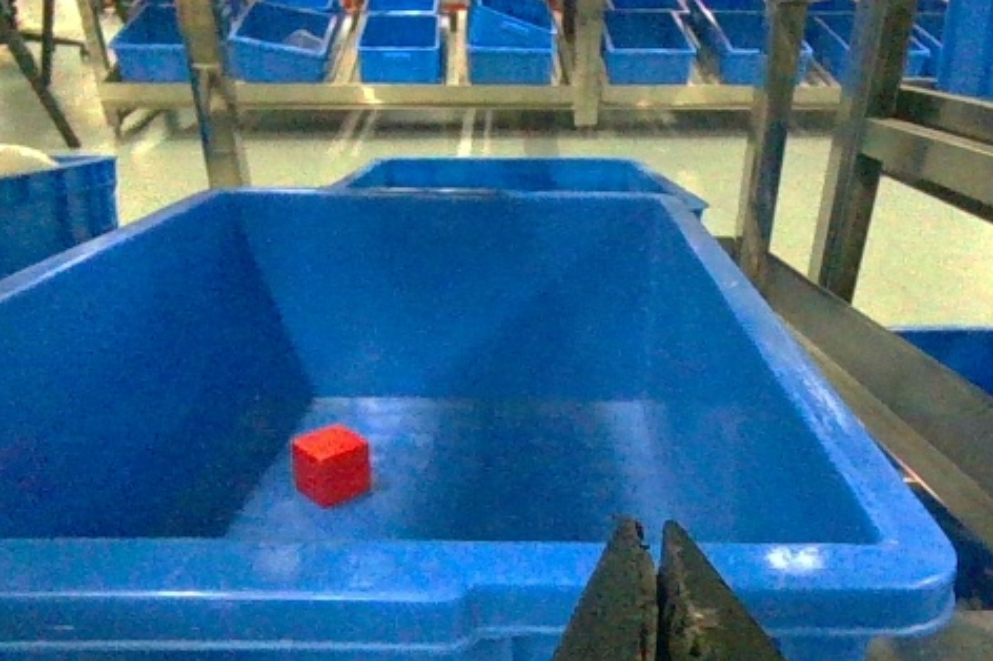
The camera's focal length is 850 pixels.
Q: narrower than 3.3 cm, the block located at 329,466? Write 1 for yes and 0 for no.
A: 0
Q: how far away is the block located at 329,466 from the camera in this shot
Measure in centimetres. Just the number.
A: 51.8
